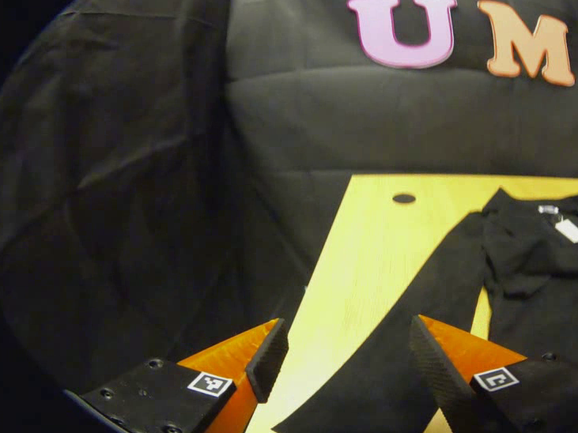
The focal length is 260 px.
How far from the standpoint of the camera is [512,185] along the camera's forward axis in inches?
16.87

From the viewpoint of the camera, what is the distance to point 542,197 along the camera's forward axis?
347 millimetres

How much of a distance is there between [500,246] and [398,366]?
0.23 m

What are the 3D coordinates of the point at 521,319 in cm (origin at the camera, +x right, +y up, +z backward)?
(25.1, -14.3, -16.7)

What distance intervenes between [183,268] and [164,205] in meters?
0.17

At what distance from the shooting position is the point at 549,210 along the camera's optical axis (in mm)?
290

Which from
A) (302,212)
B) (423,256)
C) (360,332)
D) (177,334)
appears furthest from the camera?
(302,212)

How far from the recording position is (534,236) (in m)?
0.22

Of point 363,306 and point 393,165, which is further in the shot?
point 393,165

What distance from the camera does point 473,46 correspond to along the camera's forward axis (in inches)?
14.56

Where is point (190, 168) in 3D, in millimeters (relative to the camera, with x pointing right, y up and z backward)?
(-250, 128, -578)

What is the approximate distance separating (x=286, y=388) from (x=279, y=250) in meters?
0.76

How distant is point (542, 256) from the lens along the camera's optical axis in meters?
0.19

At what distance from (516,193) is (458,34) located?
512 millimetres

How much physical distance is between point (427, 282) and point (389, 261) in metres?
0.08

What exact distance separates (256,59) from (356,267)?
72.1 centimetres

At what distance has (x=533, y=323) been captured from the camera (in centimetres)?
15.3

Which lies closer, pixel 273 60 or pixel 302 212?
pixel 273 60

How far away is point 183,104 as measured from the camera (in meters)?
0.51

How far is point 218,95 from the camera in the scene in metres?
0.65

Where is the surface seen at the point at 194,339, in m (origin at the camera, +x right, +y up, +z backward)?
(-0.267, -0.361, -0.556)

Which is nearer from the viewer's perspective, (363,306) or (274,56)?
(363,306)

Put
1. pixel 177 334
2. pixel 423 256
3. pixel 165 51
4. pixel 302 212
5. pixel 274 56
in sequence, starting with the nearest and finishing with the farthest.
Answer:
pixel 423 256 → pixel 165 51 → pixel 177 334 → pixel 274 56 → pixel 302 212
